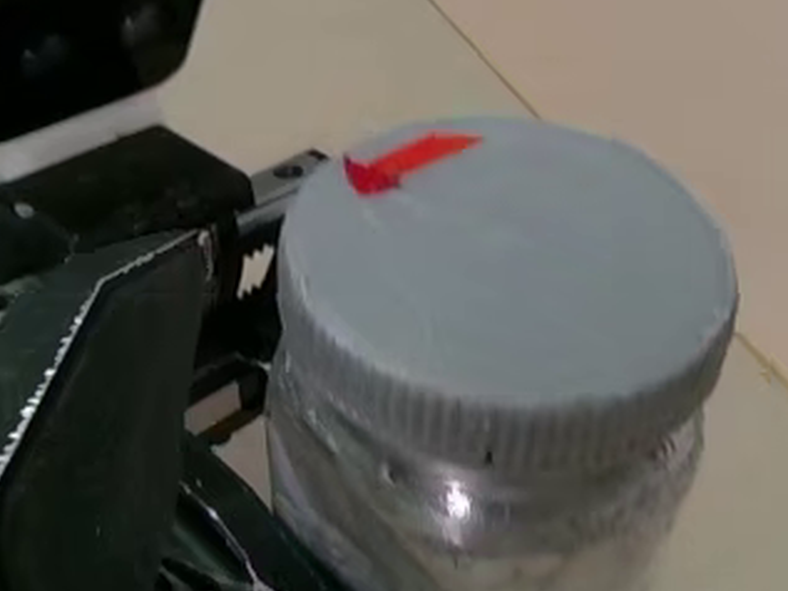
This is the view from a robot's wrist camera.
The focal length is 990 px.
To drag the grey lid toward the centre of the photo, which way should it be pulled, right or left?
left

If a robot misplaced the grey lid onto the red strip's location, which direction in the image fixes it, right or left?
right

